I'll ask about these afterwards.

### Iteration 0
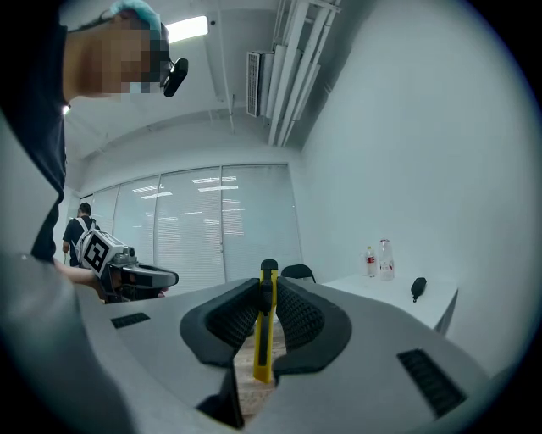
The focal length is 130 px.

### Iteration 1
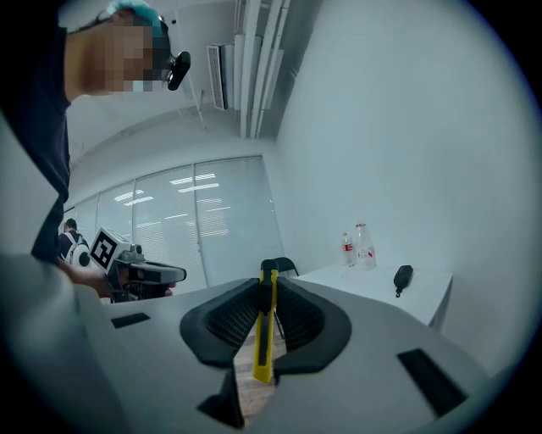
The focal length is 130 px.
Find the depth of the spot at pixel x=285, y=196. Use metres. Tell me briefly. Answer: 1.94m from the camera.
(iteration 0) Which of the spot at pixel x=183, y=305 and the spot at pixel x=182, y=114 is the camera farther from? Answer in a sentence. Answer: It's the spot at pixel x=182, y=114.
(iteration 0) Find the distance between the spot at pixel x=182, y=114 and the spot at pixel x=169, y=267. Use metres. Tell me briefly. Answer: Approximately 2.69m.
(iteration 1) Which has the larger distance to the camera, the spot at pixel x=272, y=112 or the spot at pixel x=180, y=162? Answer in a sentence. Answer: The spot at pixel x=272, y=112 is the more distant one.
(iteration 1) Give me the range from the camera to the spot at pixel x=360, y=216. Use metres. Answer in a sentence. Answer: The camera is 0.75m from the spot at pixel x=360, y=216.
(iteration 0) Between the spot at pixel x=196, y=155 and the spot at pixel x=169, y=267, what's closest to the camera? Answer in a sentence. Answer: That would be the spot at pixel x=169, y=267.
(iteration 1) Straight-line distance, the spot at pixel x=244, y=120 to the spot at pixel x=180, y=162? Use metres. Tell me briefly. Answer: Somewhere around 1.24m.
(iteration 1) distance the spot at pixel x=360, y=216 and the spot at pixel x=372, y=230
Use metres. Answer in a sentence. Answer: I'd say 0.12m.
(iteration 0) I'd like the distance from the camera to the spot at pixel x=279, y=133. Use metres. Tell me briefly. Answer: Roughly 1.93m.
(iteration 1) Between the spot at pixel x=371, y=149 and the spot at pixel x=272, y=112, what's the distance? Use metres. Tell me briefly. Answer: roughly 2.21m
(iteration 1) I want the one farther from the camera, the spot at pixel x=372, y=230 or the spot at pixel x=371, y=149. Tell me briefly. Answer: the spot at pixel x=372, y=230
